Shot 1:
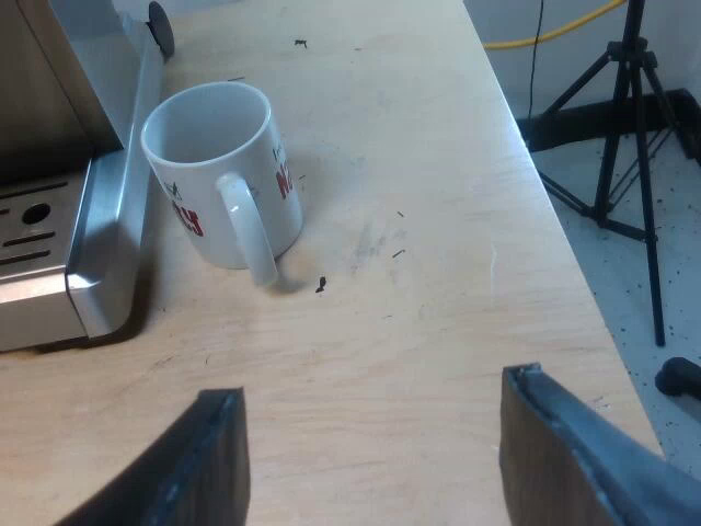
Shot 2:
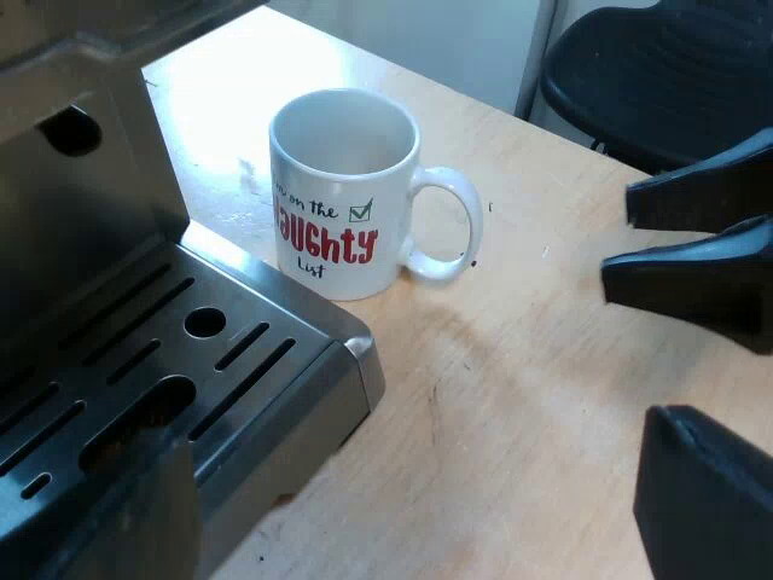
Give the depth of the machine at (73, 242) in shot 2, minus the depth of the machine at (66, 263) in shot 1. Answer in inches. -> -3.0
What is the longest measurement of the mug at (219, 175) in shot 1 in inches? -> 5.5
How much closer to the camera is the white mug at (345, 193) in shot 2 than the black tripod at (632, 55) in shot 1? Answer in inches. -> 28.7
